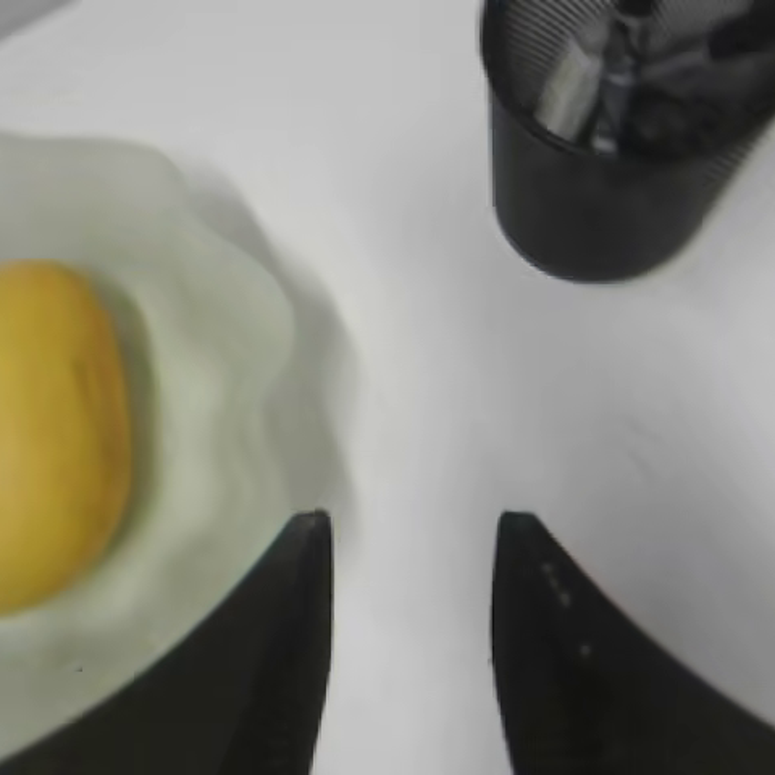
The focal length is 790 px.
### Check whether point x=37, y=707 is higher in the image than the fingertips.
no

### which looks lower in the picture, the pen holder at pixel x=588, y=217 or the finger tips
the finger tips

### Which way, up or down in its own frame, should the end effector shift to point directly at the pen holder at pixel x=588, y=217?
up

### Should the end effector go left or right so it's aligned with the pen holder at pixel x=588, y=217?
right

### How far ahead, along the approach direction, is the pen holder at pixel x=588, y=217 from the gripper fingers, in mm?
112mm

